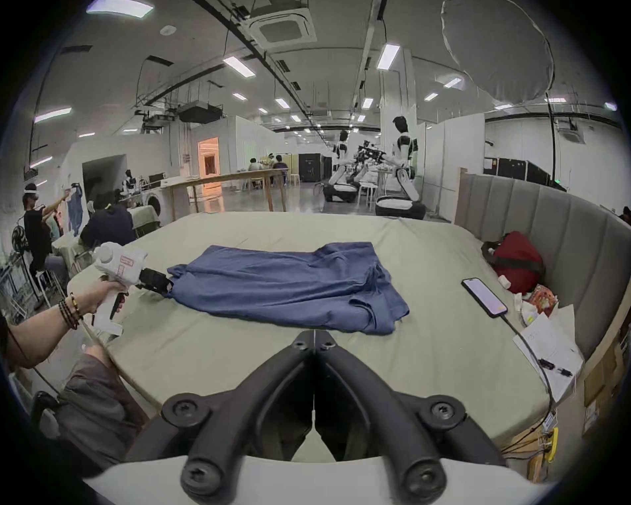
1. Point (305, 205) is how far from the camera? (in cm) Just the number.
388.4
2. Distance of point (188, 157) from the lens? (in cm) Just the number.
605.2
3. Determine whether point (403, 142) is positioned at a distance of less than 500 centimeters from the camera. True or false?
true
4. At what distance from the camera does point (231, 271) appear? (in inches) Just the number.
19.2
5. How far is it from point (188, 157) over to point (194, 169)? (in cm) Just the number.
60.8
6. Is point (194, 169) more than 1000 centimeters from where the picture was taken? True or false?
false
